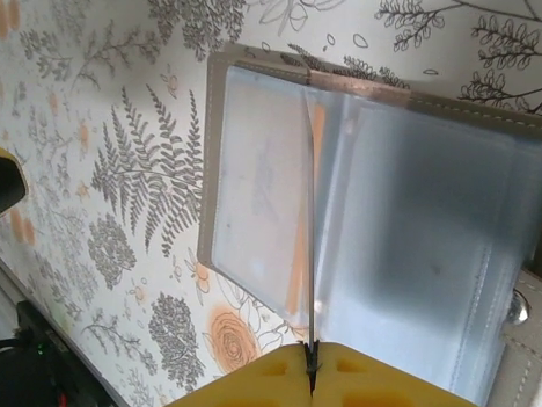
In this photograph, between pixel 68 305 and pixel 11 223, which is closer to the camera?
pixel 68 305

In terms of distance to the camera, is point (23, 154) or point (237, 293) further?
point (23, 154)

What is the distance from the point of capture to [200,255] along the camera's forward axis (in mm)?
231

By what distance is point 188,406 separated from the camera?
0.068 metres

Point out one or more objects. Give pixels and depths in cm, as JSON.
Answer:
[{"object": "card holder", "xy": [429, 218], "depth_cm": 13.1}]

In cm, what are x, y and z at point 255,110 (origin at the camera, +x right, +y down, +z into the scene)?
(-0.6, -3.6, 17.9)

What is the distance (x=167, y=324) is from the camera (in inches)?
11.20

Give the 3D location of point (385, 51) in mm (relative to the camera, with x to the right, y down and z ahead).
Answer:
(38, -50, 146)

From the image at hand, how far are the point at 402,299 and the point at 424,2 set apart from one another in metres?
0.093

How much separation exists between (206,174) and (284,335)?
0.270ft

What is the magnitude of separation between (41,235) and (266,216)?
331 millimetres

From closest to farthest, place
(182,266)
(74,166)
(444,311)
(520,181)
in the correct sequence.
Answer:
(520,181) < (444,311) < (182,266) < (74,166)

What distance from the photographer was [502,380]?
132 millimetres

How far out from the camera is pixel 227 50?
204 millimetres

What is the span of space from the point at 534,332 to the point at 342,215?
6.9 centimetres

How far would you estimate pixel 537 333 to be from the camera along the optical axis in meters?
0.114

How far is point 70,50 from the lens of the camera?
12.98 inches

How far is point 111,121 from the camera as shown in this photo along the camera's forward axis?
298mm
